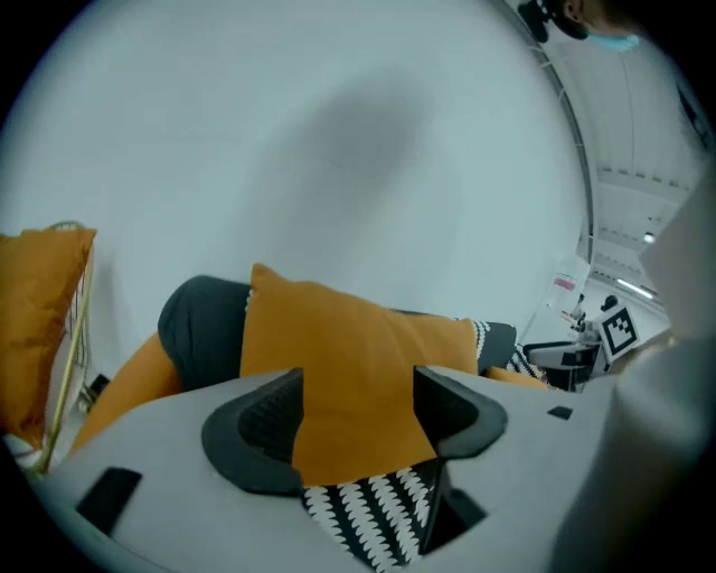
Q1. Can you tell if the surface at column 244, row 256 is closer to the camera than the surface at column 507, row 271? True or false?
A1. True

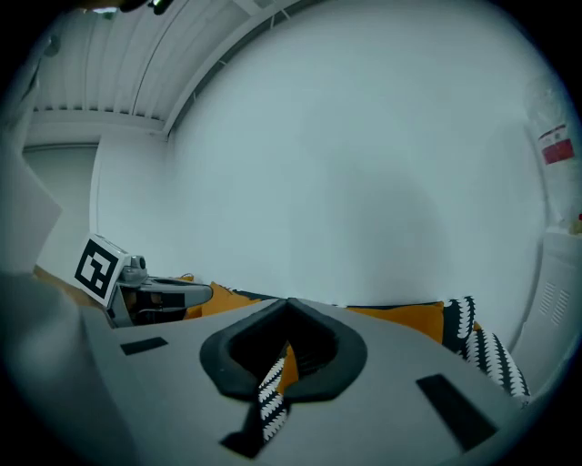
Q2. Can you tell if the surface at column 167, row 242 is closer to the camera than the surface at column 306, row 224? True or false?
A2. False

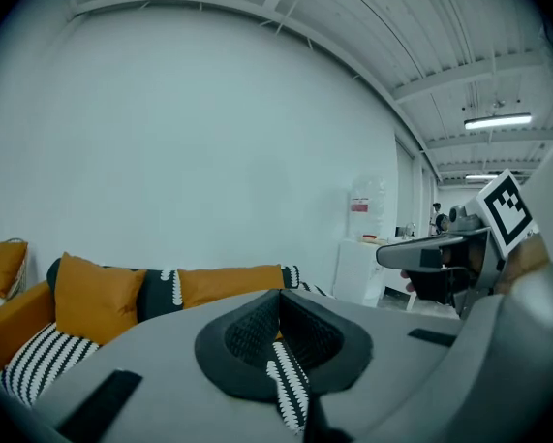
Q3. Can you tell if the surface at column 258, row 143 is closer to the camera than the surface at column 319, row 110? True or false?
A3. True

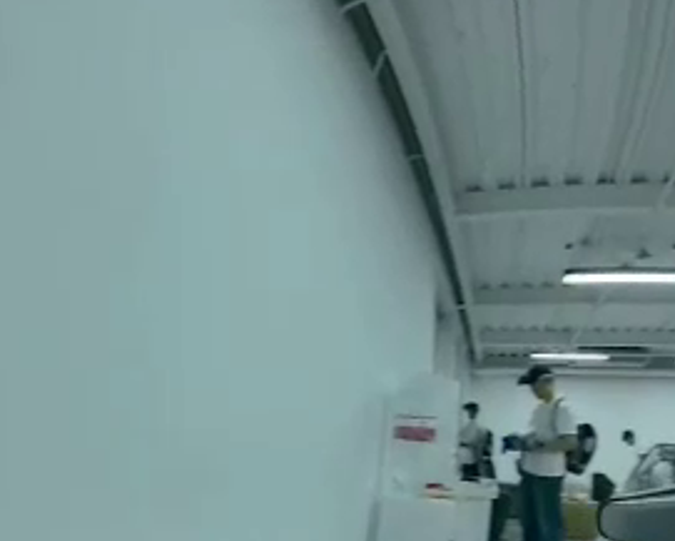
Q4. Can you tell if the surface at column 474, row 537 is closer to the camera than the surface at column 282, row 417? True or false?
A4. False

